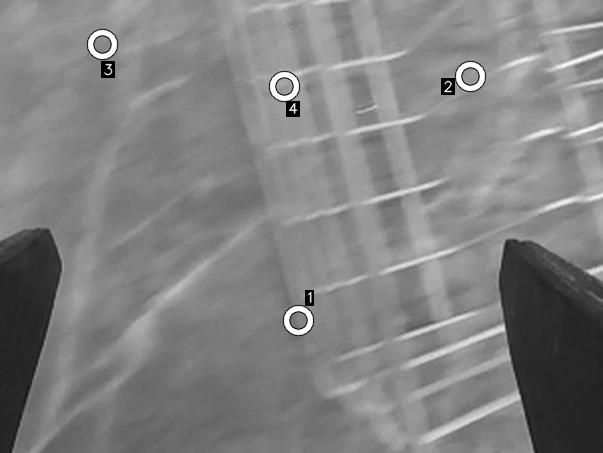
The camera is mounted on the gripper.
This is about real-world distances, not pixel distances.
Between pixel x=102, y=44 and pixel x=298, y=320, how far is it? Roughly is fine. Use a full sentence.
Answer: Pixel x=102, y=44 lies at a distance from pixel x=298, y=320 of about 6 inches.
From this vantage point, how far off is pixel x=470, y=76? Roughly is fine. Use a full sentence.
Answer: The depth of pixel x=470, y=76 is 16 inches.
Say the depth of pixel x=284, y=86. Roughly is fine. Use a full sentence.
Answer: The distance between the camera and pixel x=284, y=86 comes out to 14 inches.
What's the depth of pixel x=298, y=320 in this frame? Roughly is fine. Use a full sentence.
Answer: Along the camera's viewing axis, pixel x=298, y=320 is 14 inches out.
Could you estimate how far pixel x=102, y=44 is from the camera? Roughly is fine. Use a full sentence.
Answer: Judging by eye, pixel x=102, y=44 is 12 inches from the camera.
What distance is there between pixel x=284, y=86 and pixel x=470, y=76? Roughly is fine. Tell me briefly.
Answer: Straight-line distance, pixel x=284, y=86 to pixel x=470, y=76: 4 inches.
